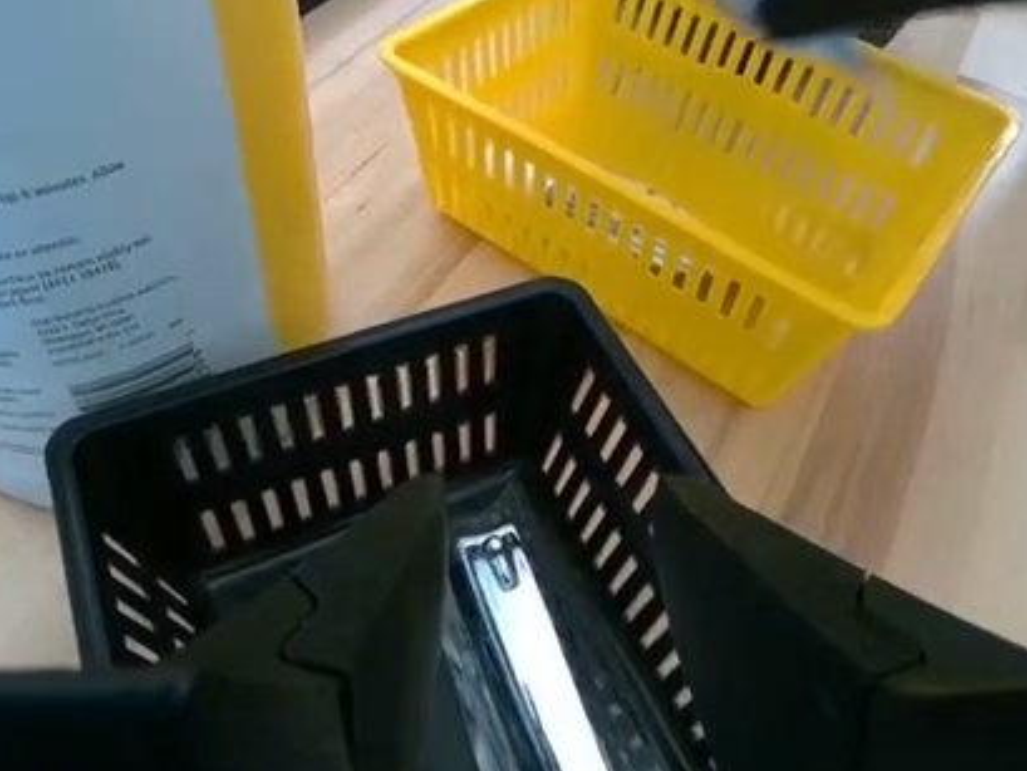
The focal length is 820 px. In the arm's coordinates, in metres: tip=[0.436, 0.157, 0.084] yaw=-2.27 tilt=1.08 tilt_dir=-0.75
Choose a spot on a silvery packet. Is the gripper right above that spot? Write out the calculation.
Silvery packet: pixel (513, 649)
Spot straight below the gripper: (503, 716)
Error right in the image ≈ 0.002 m
Error up in the image ≈ 0.013 m
Image right, in the arm's axes = (cos(yaw), sin(yaw)) = (cos(-2.27), sin(-2.27)) = (-0.644, -0.765)
Image up, in the arm's axes = (-sin(yaw), cos(yaw)) = (0.765, -0.644)
Move = error right * image right + error up * image up = 0.002 * (-0.644, -0.765) + 0.013 * (0.765, -0.644) = (0.009, -0.010) m
Goal = tip + move = (0.436, 0.157) + (0.009, -0.010) = (0.445, 0.147) m
Distance to move = sqrt(0.009^2 + (-0.010)^2) = 0.013 m
Lined up (within 0.02 m)? 0.013 < 0.02, so yes
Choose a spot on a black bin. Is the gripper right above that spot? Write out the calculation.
Black bin: pixel (327, 423)
Spot straight below the gripper: (503, 716)
Error right in the image ≈ -0.040 m
Error up in the image ≈ 0.050 m
Image right, in the arm's axes = (cos(yaw), sin(yaw)) = (cos(-2.27), sin(-2.27)) = (-0.644, -0.765)
Image up, in the arm's axes = (-sin(yaw), cos(yaw)) = (0.765, -0.644)
Move = error right * image right + error up * image up = -0.040 * (-0.644, -0.765) + 0.050 * (0.765, -0.644) = (0.064, -0.002) m
Goal = tip + move = (0.436, 0.157) + (0.064, -0.002) = (0.500, 0.155) m
Distance to move = sqrt(0.064^2 + (-0.002)^2) = 0.064 m
Lined up (within 0.02 m)? 0.064 >= 0.02, so no
